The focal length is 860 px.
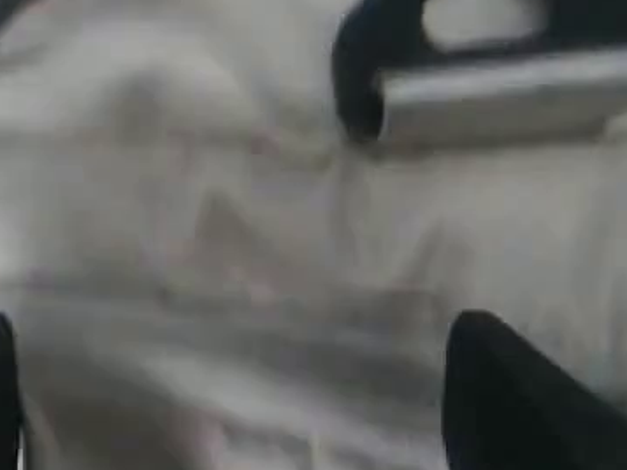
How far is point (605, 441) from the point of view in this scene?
0.090 meters

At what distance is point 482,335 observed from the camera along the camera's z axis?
0.116 meters

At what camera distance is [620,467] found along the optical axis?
85mm

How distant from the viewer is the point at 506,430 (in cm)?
10.3

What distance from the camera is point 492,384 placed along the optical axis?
0.352 feet

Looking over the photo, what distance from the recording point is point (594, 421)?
0.311 ft

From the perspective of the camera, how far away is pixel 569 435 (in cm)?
9.0

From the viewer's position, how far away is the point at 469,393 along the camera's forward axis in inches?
4.61
